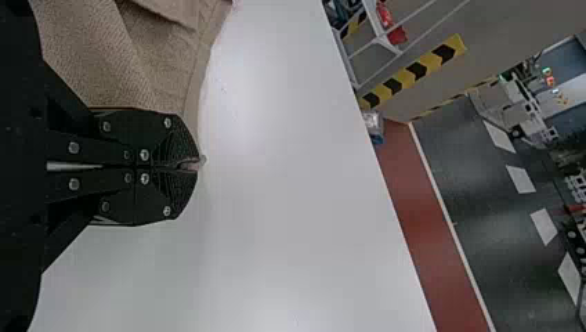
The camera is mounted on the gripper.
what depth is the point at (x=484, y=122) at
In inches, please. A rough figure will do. 231 in
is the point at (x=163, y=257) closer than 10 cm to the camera no
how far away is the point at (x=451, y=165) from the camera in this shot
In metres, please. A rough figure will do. 3.37 m
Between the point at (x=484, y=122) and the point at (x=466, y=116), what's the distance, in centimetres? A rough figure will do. 121 cm
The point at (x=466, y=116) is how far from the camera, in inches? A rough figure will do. 197 in
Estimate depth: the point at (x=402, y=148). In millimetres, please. 2607 mm
